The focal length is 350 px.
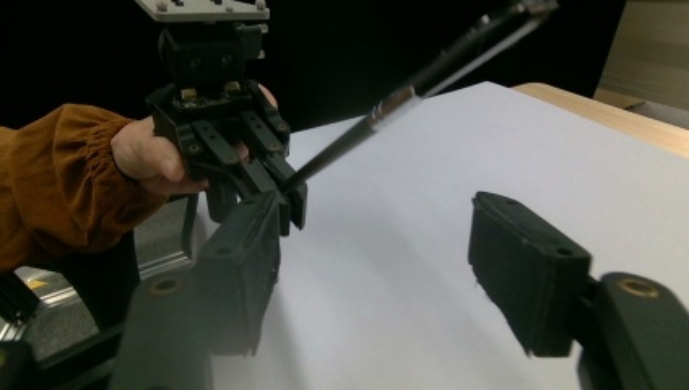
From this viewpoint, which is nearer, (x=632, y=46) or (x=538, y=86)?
(x=538, y=86)

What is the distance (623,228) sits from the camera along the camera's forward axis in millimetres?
291

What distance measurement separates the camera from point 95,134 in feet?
0.894

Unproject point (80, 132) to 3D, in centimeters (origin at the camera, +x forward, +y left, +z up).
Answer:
(27.0, 20.3, 4.8)

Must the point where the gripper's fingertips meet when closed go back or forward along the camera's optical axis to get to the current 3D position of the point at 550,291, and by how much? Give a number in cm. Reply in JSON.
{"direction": "back", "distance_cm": 4.0}

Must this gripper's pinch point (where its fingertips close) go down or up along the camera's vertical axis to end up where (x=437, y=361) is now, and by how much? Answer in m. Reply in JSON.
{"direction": "down", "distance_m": 0.098}

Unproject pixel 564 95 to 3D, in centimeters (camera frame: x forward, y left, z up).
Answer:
(56.9, -36.1, 16.3)

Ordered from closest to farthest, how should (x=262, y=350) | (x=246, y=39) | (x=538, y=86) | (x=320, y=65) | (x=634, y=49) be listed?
(x=246, y=39) < (x=262, y=350) < (x=538, y=86) < (x=320, y=65) < (x=634, y=49)

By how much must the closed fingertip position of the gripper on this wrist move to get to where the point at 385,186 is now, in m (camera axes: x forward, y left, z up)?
(0.284, -0.039, 0.018)

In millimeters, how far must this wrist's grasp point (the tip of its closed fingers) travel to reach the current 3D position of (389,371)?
154

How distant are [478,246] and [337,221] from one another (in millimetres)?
262

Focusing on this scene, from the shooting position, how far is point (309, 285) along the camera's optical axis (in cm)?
29.4

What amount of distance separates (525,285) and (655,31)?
1.715 metres

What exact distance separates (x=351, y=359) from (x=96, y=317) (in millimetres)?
387

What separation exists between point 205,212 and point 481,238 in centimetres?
37.0

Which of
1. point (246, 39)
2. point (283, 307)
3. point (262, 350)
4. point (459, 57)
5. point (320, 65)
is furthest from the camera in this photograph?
point (320, 65)

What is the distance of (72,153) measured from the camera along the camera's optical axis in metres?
0.268

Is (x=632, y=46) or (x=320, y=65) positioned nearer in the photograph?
(x=320, y=65)

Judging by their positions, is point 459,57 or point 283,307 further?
point 283,307

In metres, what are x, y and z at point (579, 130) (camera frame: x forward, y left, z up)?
(0.429, -0.290, 0.079)

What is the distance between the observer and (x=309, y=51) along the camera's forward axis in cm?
85.2

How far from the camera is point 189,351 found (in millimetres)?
50

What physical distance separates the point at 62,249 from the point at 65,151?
0.090 m

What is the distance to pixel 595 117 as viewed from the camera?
48.9cm

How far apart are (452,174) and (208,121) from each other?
0.272m

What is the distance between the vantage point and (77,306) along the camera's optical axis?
48.96 inches

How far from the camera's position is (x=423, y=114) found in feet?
1.755
